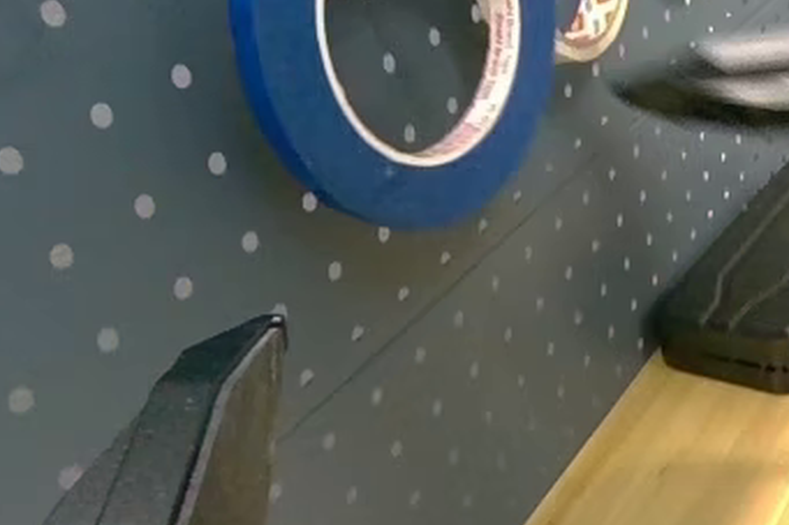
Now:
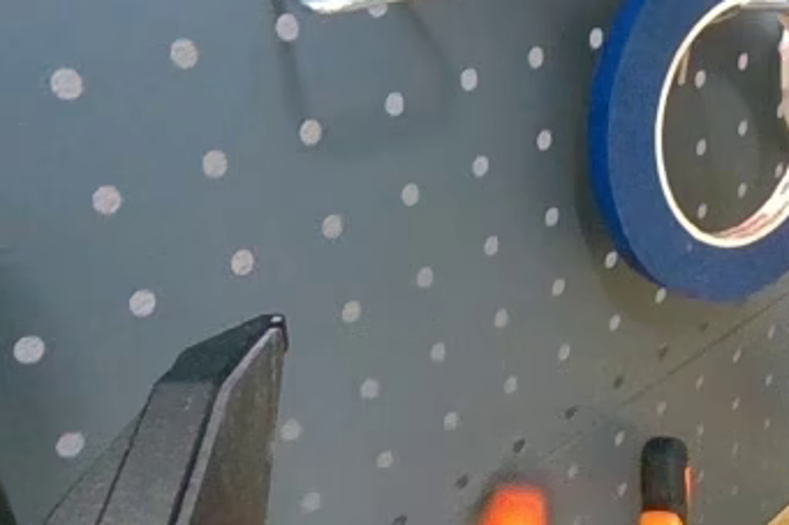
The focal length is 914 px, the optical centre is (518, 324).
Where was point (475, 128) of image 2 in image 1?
[79, 70]
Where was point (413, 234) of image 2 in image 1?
[27, 208]
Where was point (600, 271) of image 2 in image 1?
[299, 217]
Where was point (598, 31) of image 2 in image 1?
out of view
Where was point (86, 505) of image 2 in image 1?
on the gripper
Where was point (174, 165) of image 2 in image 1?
out of view
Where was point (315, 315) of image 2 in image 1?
out of view
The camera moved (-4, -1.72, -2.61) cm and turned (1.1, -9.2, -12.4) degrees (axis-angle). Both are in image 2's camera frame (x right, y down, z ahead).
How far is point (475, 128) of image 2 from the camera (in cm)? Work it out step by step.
In image 1: (79, 70)
Lens distortion: small
With the camera's turn undone = (79, 70) rotated by (-1.1, 9.2, 12.4) degrees = (306, 35)
Shift in x = 306 - 475 = -169 px
Pixels from centre = 306 - 518 = -212 px
Depth = (focal length * move right - pixels from centre * move ahead) / shift = (914 * (-4) - (-212) * (-2.61)) / (-169) = (-3656 - 553.32) / (-169) = -4209.32 / (-169) = 24.9 cm
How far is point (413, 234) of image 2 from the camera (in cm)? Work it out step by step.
In image 1: (27, 208)
Lens distortion: small
With the camera's turn undone = (27, 208) rotated by (-1.1, 9.2, 12.4) degrees = (234, 152)
Shift in x = 234 - 413 = -179 px
Pixels from centre = 234 - 518 = -284 px
Depth = (focal length * move right - pixels from centre * move ahead) / shift = (914 * (-4) - (-284) * (-2.61)) / (-179) = (-3656 - 741.24) / (-179) = -4397.24 / (-179) = 24.6 cm
